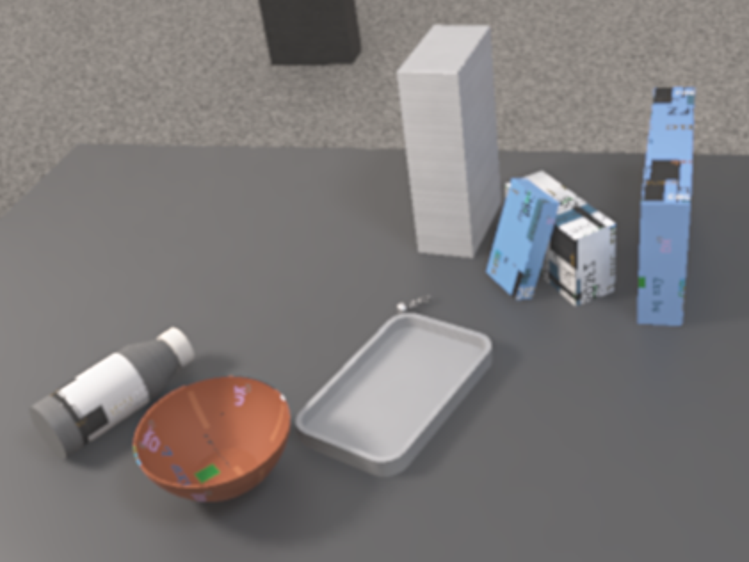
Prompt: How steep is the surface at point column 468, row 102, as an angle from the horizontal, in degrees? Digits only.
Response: 90

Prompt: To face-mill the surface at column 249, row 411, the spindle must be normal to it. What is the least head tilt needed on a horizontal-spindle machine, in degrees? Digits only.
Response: 36

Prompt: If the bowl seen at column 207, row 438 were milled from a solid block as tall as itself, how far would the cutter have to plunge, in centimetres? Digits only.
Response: 4.2

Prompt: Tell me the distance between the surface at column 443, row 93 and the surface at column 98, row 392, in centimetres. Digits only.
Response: 34.2

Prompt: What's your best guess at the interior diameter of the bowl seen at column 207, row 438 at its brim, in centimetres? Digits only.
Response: 10.2

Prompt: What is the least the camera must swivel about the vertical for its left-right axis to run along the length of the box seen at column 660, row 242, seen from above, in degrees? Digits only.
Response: 75

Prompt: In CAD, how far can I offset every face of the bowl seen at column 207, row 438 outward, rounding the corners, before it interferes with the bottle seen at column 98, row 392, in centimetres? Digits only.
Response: 4.5

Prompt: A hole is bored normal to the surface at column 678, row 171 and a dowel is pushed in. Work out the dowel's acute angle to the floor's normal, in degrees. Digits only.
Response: 0

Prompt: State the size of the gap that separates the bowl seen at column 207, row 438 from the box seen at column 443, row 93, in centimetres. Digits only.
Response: 23.4

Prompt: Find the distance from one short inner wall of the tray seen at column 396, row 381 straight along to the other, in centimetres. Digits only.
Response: 13.9

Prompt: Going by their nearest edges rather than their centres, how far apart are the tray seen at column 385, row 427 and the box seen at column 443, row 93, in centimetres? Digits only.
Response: 10.1

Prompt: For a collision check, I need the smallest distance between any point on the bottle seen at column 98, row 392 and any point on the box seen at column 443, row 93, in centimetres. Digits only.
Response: 22.3

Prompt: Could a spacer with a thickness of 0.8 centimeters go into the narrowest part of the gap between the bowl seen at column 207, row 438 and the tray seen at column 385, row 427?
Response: Yes

